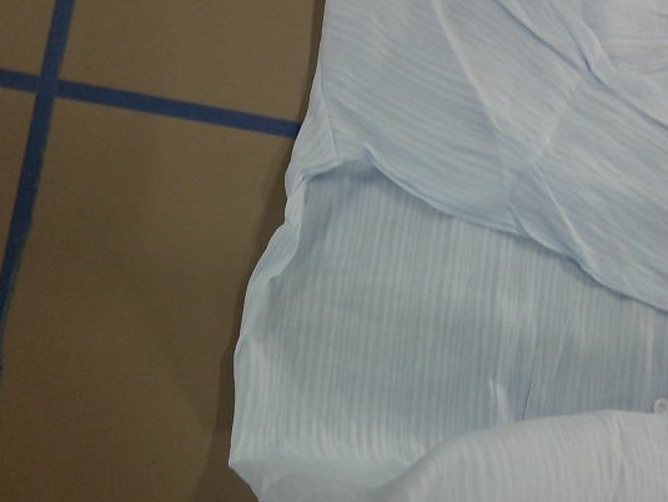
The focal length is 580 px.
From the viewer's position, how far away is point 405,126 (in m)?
0.338

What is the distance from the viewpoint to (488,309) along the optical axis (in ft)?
1.096

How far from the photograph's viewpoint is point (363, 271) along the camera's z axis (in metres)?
0.324

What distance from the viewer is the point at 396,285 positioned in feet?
1.070

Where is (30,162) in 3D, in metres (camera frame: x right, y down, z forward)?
(-0.155, -0.045, 0.303)

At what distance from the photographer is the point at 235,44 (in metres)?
0.330

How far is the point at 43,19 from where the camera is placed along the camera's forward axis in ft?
1.031

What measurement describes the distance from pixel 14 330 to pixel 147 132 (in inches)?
4.71

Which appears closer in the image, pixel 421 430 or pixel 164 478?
pixel 164 478

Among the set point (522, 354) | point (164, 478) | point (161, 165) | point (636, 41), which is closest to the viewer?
point (164, 478)

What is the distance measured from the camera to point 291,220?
1.035ft

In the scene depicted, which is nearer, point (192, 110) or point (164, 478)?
point (164, 478)

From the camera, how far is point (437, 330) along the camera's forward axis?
1.072 feet

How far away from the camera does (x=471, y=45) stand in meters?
0.355

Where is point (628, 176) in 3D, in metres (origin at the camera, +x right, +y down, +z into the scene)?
(0.184, -0.047, 0.357)

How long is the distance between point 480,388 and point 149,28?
272 mm

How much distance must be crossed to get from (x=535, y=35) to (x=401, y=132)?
0.114 meters

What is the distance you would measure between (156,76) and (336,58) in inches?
3.96

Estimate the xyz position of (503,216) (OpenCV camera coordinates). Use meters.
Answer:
(0.101, -0.020, 0.341)

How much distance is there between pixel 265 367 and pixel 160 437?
0.202 ft

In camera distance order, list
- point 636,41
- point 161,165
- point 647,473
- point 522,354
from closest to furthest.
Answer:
point 647,473
point 161,165
point 522,354
point 636,41

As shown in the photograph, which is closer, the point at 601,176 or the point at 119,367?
the point at 119,367

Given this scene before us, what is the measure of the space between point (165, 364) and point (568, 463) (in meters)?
0.196
